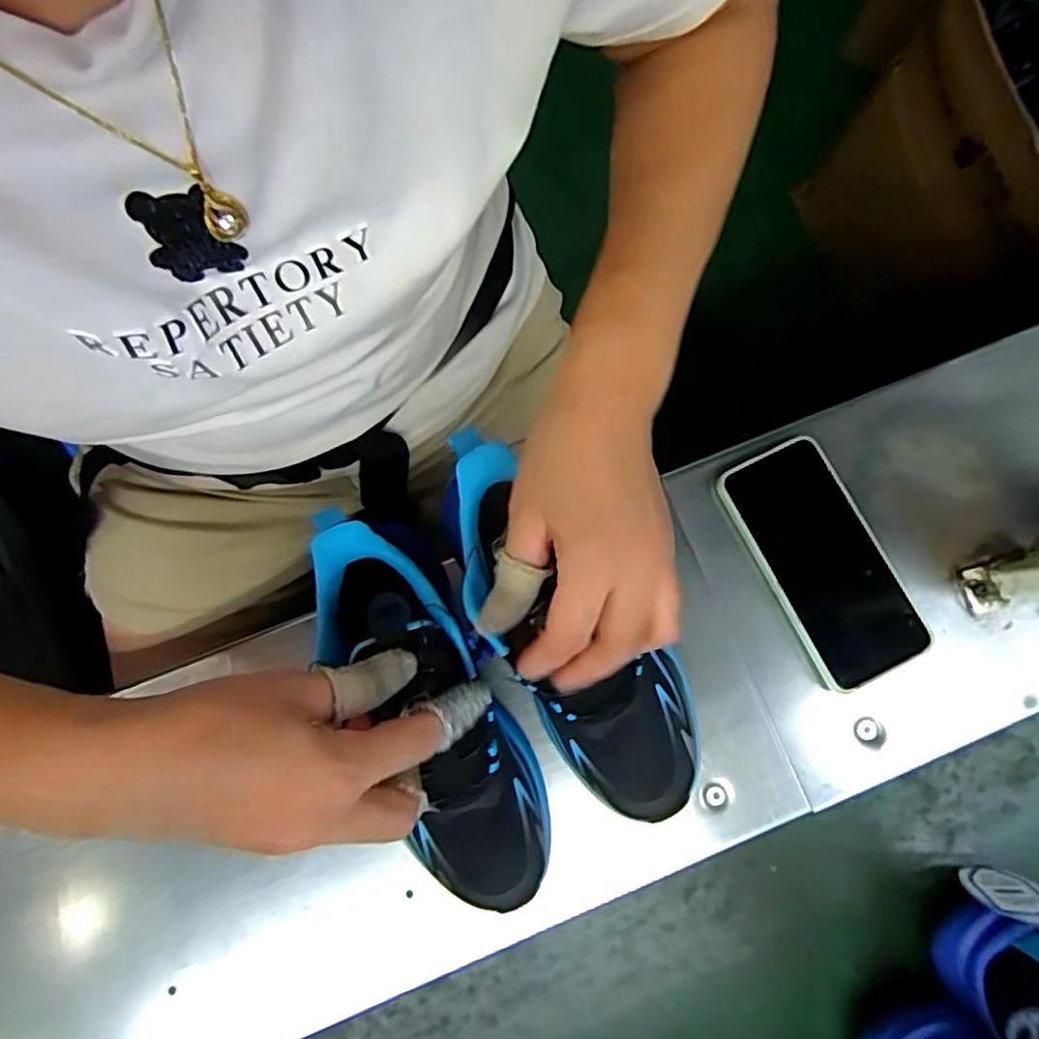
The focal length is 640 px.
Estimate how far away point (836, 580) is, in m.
0.424
